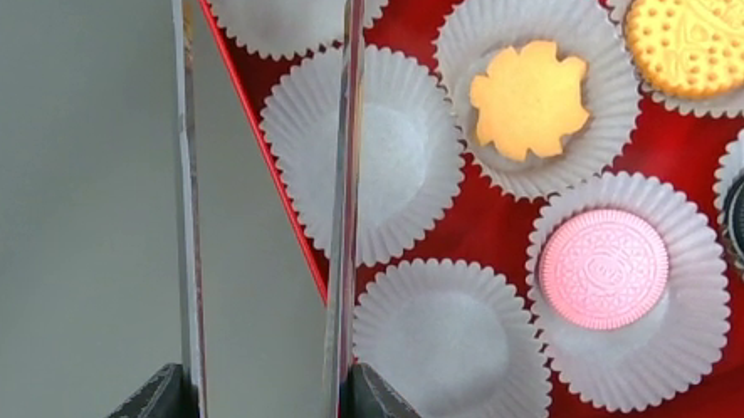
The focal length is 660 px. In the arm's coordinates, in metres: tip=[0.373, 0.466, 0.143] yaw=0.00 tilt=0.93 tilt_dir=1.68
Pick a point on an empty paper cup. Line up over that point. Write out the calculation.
Empty paper cup: pixel (271, 7)
Spot straight below the gripper: (312, 355)
Offset right in the picture ≈ -0.013 m
Offset up in the picture ≈ 0.128 m
Picture right, in the arm's axes = (cos(yaw), sin(yaw)) = (cos(0.00), sin(0.00)) = (1.000, 0.000)
Picture up, in the arm's axes = (-sin(yaw), cos(yaw)) = (0.000, 1.000)
Move = offset right * picture right + offset up * picture up = -0.013 * (1.000, 0.000) + 0.128 * (0.000, 1.000) = (-0.013, 0.128) m
New position = tip + move = (0.373, 0.466) + (-0.013, 0.128) = (0.360, 0.594) m
Distance to move = sqrt((-0.013)^2 + 0.128^2) = 0.129 m
Lined up to begin with (within 0.02 m)? 0.129 >= 0.02, so no
